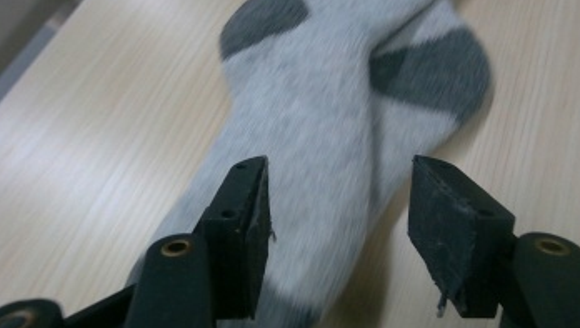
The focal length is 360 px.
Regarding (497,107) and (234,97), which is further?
(234,97)

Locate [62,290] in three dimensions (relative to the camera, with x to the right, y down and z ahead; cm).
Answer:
(-12.9, 7.2, 21.3)

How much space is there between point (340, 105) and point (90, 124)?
0.720ft

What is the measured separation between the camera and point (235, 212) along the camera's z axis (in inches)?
2.95

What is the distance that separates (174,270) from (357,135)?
96mm

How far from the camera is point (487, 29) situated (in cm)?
17.2

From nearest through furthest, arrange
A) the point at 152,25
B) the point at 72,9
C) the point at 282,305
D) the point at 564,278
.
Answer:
the point at 564,278, the point at 282,305, the point at 152,25, the point at 72,9

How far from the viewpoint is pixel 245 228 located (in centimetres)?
7.4

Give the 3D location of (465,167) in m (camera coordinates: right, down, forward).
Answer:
(0.073, 0.001, 0.146)

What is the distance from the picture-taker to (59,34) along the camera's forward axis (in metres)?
0.40

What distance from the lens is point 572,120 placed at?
0.446ft

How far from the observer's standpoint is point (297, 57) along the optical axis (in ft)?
0.58

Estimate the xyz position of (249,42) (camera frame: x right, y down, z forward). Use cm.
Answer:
(-2.2, -6.7, 19.9)

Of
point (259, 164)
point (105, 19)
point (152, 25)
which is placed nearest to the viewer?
point (259, 164)

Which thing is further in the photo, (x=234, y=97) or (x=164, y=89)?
(x=164, y=89)

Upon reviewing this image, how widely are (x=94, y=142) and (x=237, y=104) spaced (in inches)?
5.40

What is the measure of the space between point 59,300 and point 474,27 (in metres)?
0.27

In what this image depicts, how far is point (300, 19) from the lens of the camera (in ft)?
0.62

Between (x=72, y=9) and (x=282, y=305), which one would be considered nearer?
(x=282, y=305)

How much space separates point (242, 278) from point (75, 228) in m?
0.20

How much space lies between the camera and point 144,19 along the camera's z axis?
1.082ft

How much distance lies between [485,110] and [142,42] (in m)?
0.28

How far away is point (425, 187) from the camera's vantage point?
0.09 metres
